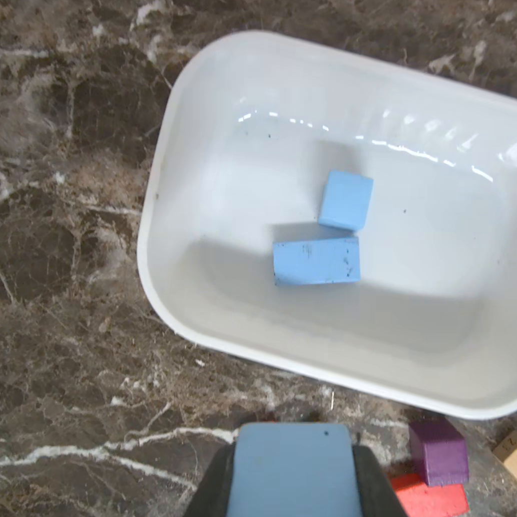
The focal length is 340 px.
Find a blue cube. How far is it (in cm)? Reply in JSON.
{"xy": [347, 193], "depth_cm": 21.7}
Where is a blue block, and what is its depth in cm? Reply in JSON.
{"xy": [294, 515], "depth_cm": 7.1}
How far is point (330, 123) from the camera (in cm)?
23.6
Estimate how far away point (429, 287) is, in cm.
24.7
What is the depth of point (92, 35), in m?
0.247
